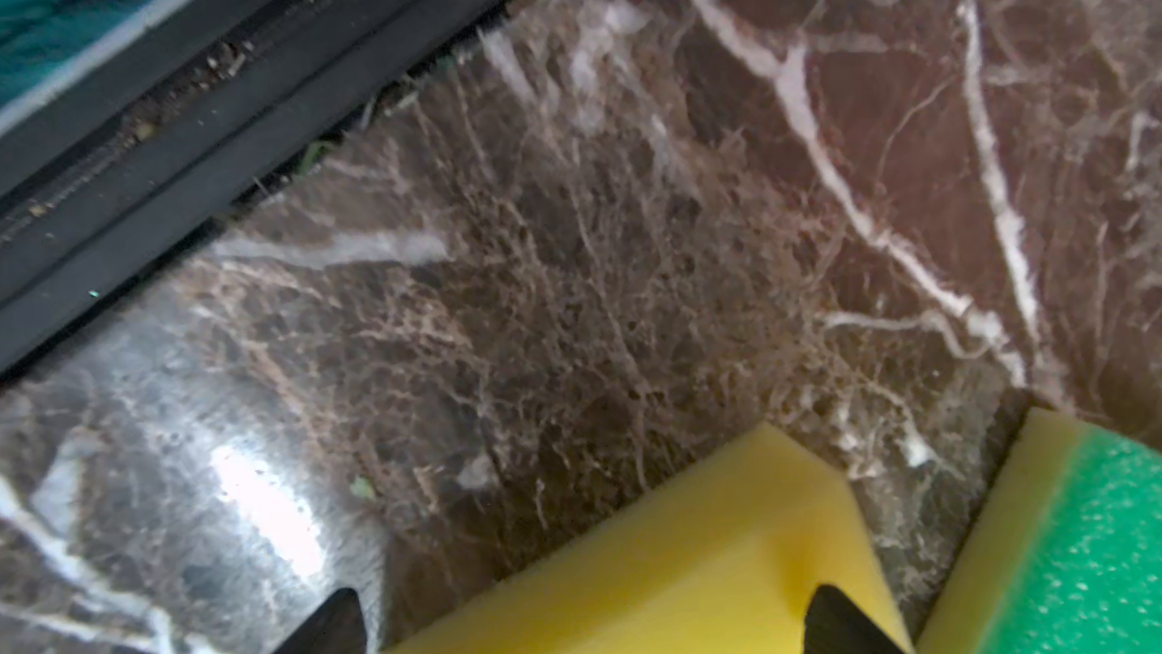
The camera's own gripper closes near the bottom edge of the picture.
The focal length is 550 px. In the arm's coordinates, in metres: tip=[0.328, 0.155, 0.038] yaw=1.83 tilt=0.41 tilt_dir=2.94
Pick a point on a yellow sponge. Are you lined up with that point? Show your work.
Yellow sponge: at (618, 635)
Spot straight below the gripper: (572, 611)
Gap right in the image ≈ 0.007 m
Gap up in the image ≈ -0.002 m
Image right, in the arm's axes = (cos(yaw), sin(yaw)) = (cos(1.83), sin(1.83)) = (-0.256, 0.967)
Image up, in the arm's axes = (-sin(yaw), cos(yaw)) = (-0.967, -0.256)
Move = gap right * image right + gap up * image up = 0.007 * (-0.256, 0.967) + (-0.002) * (-0.967, -0.256) = (0.000, 0.007) m
Goal = tip + move = (0.328, 0.155) + (0.000, 0.007) = (0.328, 0.162) m
Length of the move = sqrt(0.000^2 + 0.007^2) = 0.007 m
Lined up (within 0.02 m)? 0.007 < 0.02, so yes
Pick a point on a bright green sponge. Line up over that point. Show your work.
Bright green sponge: at (1115, 593)
Spot straight below the gripper: (572, 611)
Gap right in the image ≈ 0.125 m
Gap up in the image ≈ -0.013 m (as if seen from straight overhead; perspective puts the point's pixel above the landing spot)
Image right, in the arm's axes = (cos(yaw), sin(yaw)) = (cos(1.83), sin(1.83)) = (-0.256, 0.967)
Image up, in the arm's axes = (-sin(yaw), cos(yaw)) = (-0.967, -0.256)
Move = gap right * image right + gap up * image up = 0.125 * (-0.256, 0.967) + (-0.013) * (-0.967, -0.256) = (-0.019, 0.124) m
Goal = tip + move = (0.328, 0.155) + (-0.019, 0.124) = (0.309, 0.279) m
Length of the move = sqrt((-0.019)^2 + 0.124^2) = 0.125 m
Lined up before the move (within 0.02 m)? 0.125 >= 0.02, so no
